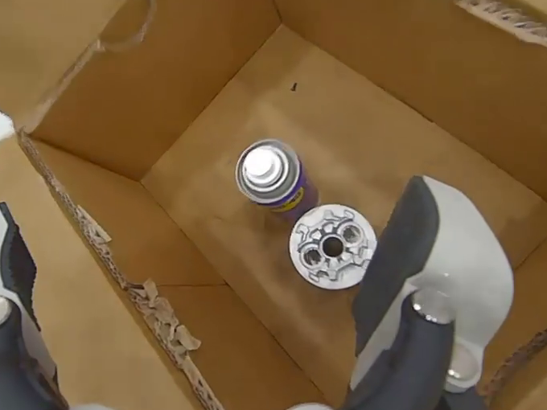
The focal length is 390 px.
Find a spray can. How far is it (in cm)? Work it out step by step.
Location: (268, 174)
Opposite edges: (249, 200), (300, 162)
Apparent size = sqrt((300 - 249)**2 + (200 - 162)**2) = 64 px
Actual size ~ 4.5 cm
Depth = focal length * actual size / apparent size = 390 * 4.5 / 64 = 27.4 cm
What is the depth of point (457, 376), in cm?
7.4
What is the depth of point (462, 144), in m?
0.299
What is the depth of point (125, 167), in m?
0.382
